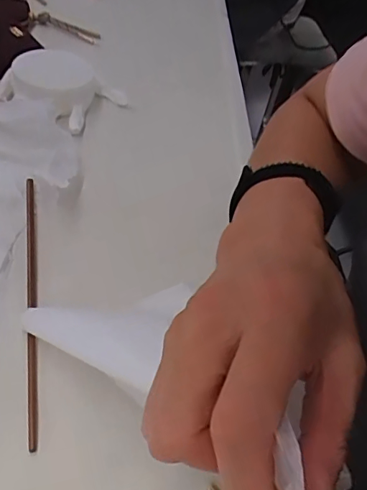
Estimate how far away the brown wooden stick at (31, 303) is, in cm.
37.3
